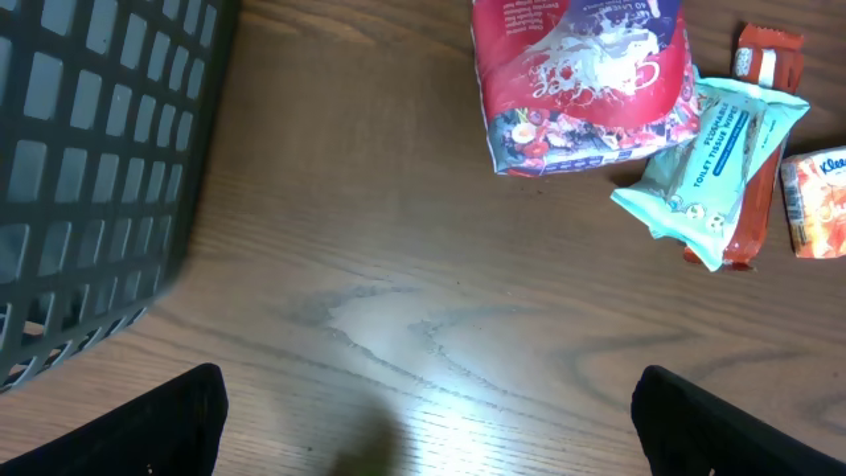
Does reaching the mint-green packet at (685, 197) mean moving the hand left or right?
Right, as far as I can tell.
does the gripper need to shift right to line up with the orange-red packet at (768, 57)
yes
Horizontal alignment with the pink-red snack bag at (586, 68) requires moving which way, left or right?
From what I can see, right.
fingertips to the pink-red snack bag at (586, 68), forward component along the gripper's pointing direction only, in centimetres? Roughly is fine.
Estimated 21 centimetres.
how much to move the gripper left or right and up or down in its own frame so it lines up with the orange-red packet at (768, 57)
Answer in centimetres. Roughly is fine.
It's 24 centimetres right and 5 centimetres up.
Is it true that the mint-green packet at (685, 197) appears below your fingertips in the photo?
No.
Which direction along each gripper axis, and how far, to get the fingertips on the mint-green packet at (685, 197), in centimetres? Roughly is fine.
Shift 17 centimetres right, 3 centimetres down and 19 centimetres forward.
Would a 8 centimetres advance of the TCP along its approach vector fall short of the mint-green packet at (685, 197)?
yes
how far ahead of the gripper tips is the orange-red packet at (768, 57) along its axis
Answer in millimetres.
254 millimetres in the pointing direction.
